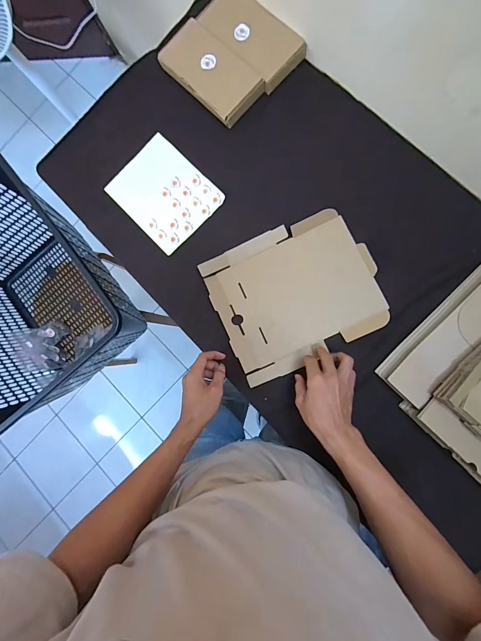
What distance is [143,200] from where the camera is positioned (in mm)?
631

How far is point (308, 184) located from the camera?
0.62m

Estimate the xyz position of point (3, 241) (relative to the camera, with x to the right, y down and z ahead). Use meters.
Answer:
(-0.706, -0.234, 0.911)

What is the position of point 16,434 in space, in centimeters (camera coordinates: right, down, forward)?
(-107.6, 55.1, 147.3)

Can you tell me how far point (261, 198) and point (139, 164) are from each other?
0.865 ft

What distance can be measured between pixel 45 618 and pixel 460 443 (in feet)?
1.84

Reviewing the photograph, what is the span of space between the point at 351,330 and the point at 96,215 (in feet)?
1.84

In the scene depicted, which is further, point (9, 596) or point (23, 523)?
point (23, 523)

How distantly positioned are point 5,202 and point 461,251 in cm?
108.8

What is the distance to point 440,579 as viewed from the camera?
0.32 meters

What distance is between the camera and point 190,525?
1.026 ft

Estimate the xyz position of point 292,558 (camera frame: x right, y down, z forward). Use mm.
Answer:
(42, 192, 247)

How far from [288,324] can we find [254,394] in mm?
145

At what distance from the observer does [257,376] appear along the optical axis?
56.9 centimetres

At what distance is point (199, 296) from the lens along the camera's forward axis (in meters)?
0.58

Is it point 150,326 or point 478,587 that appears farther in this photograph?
point 150,326

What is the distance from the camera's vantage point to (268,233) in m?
0.58

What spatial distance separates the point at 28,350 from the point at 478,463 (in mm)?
1107

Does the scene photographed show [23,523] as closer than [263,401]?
No

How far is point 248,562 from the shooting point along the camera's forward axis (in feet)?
0.79

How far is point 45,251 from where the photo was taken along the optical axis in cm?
100.0

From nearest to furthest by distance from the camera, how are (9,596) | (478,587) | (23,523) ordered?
(9,596) → (478,587) → (23,523)

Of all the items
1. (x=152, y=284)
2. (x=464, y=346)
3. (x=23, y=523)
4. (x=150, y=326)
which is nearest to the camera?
(x=464, y=346)
